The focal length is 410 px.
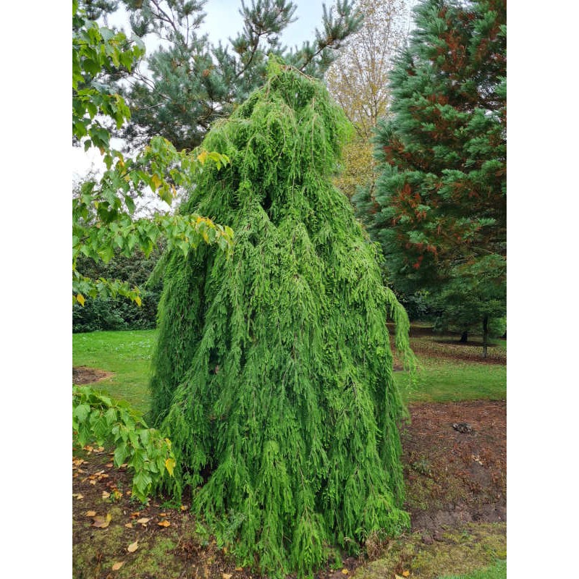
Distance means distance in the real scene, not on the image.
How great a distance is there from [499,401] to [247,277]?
4829 mm

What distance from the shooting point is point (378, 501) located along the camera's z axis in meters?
2.47

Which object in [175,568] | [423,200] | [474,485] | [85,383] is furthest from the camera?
[85,383]

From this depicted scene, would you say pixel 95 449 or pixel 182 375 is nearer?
pixel 182 375

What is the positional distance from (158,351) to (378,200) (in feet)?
9.22

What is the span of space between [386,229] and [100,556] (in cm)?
380

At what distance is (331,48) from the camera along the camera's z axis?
5.81 meters

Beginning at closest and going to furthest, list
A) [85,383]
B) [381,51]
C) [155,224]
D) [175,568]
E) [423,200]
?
[155,224] < [175,568] < [423,200] < [85,383] < [381,51]

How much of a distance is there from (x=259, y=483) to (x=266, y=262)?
1.26m

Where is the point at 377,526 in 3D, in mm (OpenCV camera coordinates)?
(533, 1437, 2457)

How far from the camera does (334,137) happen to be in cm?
271

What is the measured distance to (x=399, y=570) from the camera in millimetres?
2346

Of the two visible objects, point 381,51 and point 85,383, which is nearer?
point 85,383

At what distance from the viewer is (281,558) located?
2.25 m

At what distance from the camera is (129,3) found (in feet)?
16.6

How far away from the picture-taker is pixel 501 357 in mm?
9422

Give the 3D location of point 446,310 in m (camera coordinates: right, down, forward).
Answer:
(3.83, 0.50, 9.91)

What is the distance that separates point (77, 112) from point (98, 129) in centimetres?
8

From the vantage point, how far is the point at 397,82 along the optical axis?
4660 millimetres

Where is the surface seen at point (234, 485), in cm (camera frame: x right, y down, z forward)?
(-31, 112, 233)

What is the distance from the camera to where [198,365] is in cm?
251

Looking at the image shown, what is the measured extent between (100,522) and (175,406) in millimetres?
740

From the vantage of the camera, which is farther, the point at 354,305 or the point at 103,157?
the point at 354,305
